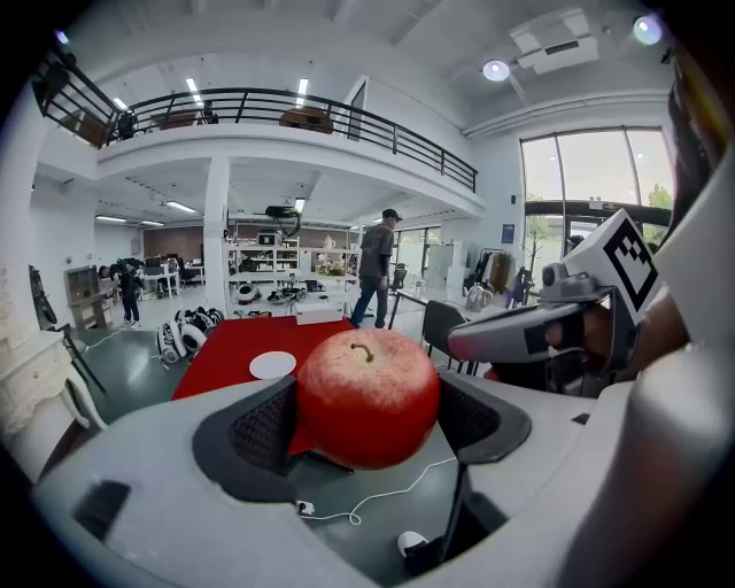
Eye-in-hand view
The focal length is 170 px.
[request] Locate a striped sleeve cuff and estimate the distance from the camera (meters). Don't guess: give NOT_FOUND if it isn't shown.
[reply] NOT_FOUND
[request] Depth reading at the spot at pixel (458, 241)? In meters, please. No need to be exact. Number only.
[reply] 4.2
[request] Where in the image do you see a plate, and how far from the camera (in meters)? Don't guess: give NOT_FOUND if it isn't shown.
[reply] (272, 363), 0.5 m
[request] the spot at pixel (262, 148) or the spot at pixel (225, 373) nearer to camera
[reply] spot at pixel (225, 373)
